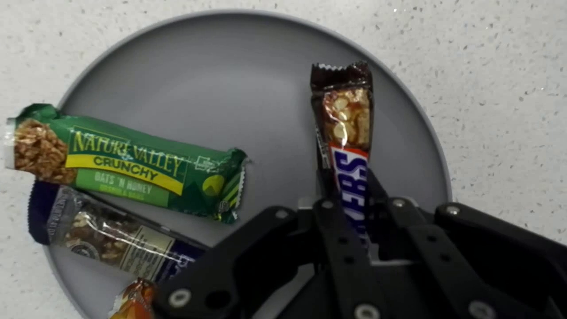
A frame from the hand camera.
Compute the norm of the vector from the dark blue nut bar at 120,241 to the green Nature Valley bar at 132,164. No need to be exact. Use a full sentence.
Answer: The dark blue nut bar at 120,241 and the green Nature Valley bar at 132,164 are 0.06 metres apart.
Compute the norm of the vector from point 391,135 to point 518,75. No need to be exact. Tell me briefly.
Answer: Point 391,135 and point 518,75 are 0.08 metres apart.
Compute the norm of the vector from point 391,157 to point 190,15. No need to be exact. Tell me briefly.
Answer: Point 391,157 and point 190,15 are 0.15 metres apart.
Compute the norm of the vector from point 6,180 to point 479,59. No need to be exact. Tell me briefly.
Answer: Point 6,180 and point 479,59 are 0.32 metres apart.
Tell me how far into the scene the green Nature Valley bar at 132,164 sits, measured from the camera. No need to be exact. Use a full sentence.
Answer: In camera coordinates, the green Nature Valley bar at 132,164 has a depth of 0.18 metres.
